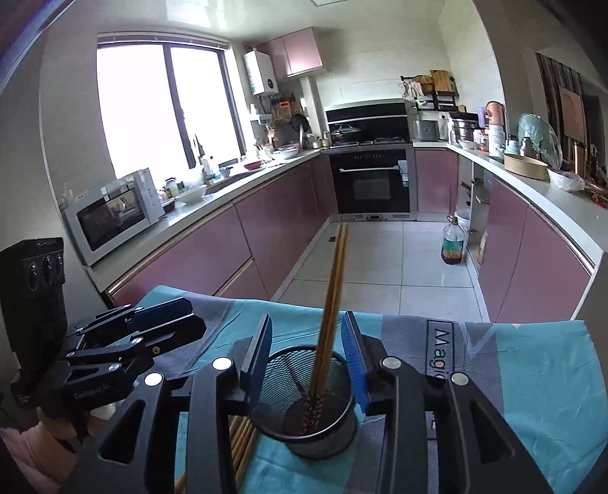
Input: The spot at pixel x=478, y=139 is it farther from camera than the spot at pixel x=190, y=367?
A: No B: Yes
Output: B
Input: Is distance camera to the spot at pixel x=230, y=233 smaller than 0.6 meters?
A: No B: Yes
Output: A
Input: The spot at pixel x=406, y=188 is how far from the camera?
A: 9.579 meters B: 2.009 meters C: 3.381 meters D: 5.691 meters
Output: B
